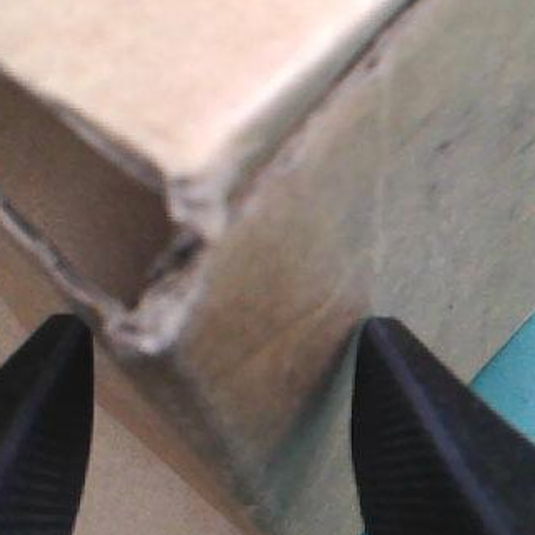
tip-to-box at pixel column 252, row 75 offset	0.1 inches right, 2.2 inches up, 1.3 inches back.
